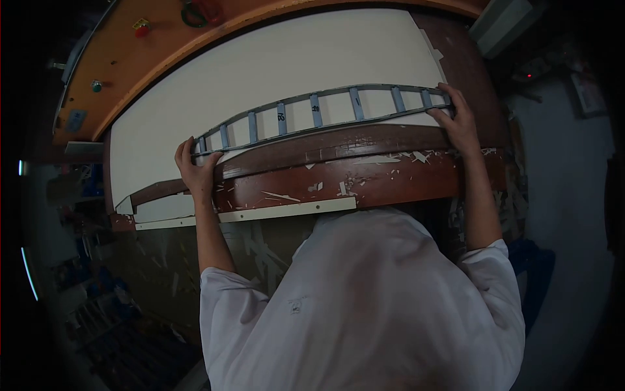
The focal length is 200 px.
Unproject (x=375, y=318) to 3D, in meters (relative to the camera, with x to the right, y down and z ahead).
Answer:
(0.059, 0.114, 0.171)

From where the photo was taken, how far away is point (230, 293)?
1.039 ft

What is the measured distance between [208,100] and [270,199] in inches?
32.28

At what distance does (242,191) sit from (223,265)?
0.585 feet

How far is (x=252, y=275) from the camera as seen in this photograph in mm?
1588

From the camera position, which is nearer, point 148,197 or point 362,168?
point 362,168

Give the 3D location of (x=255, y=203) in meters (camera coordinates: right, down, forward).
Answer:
(-0.142, -0.002, 0.448)

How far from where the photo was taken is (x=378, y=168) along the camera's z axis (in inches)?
15.32

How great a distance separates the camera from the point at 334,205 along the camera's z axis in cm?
39.9

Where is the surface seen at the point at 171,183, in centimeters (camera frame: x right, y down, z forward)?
(-41.9, -6.1, 46.4)

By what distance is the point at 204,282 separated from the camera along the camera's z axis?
1.021 feet

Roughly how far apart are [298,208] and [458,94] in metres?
0.402

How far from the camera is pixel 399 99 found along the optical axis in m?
0.316

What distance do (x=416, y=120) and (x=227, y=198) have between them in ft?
1.493

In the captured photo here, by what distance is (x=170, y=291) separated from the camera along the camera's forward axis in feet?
6.522

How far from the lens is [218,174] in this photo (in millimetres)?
435

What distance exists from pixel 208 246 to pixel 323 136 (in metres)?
0.326

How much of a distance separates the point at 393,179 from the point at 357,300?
0.886ft

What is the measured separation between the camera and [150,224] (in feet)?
1.698

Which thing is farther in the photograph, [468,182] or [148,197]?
[148,197]

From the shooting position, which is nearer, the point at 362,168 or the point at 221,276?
the point at 221,276
